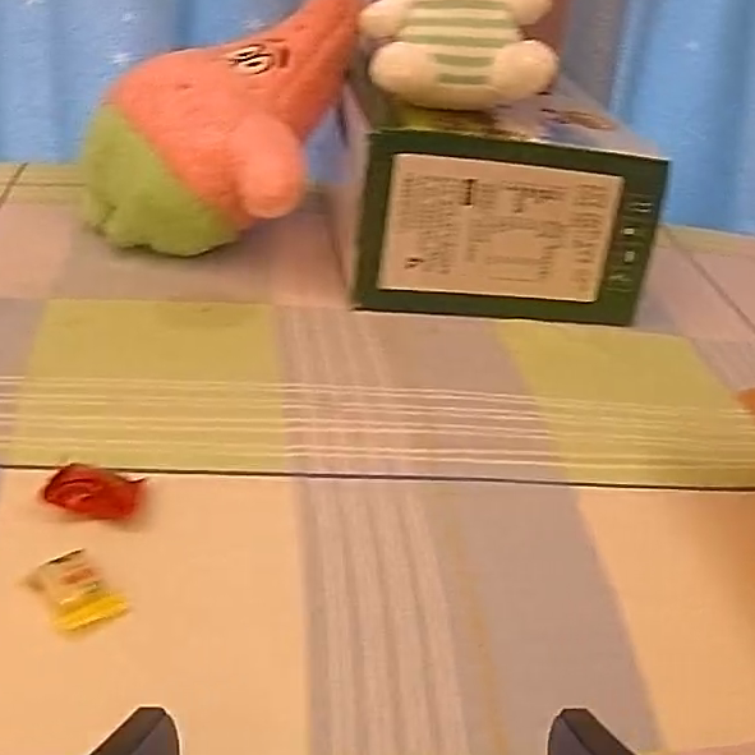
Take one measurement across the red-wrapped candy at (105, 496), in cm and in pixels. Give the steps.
Real size ≈ 4.6 cm
Edge pixels: (47, 482), (141, 505)
Size in the image = √((141 - 47)² + (505 - 482)²) = 97 px
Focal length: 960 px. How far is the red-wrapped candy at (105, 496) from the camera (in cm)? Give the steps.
Distance from the camera = focal length · real size / size in the image = 960 · 4.6 / 97 = 45.5 cm
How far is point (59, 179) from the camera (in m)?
0.761
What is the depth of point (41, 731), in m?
0.343
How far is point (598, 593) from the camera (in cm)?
44.4
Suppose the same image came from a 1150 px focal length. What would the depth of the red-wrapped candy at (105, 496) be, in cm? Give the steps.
Distance from the camera = focal length · real size / size in the image = 1150 · 4.6 / 97 = 54.5 cm
